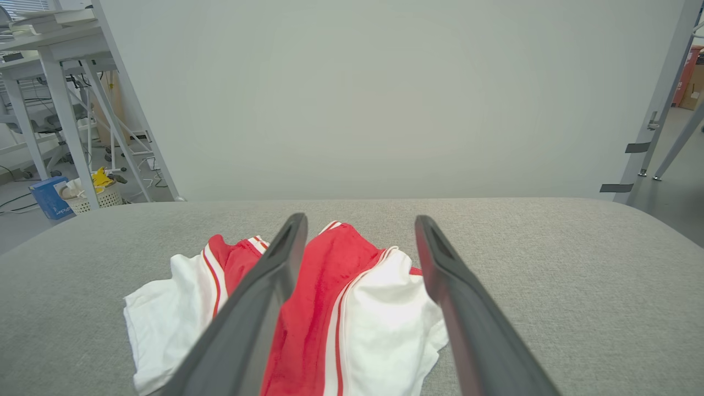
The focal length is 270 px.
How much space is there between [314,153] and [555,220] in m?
0.506

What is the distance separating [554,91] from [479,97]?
5.42 inches

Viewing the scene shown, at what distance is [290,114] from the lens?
2.100ft

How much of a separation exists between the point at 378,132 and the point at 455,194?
24.0 centimetres

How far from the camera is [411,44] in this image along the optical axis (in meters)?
0.519

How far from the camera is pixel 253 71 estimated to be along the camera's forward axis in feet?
1.999

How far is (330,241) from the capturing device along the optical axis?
269mm

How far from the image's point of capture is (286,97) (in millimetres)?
622

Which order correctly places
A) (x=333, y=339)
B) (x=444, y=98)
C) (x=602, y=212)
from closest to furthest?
(x=333, y=339), (x=602, y=212), (x=444, y=98)

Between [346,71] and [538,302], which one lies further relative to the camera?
[346,71]

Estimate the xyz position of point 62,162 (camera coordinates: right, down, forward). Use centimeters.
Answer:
(-252.4, -30.2, 223.6)

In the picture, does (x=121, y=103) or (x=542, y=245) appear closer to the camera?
(x=542, y=245)

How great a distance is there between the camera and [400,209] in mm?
431

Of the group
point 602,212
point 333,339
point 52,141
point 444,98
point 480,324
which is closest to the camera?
point 480,324

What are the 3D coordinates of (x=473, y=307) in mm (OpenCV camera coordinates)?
(31, 28, 67)

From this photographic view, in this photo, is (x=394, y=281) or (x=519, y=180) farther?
(x=519, y=180)

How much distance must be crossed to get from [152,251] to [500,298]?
0.435 metres

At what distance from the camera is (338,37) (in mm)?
540

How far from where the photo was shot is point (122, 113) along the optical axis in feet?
8.337

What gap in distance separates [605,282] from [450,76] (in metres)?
0.430

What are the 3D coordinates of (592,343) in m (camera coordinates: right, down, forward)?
(0.195, 0.119, 0.208)

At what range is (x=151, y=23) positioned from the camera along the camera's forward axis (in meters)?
0.604

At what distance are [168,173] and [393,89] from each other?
2.347ft
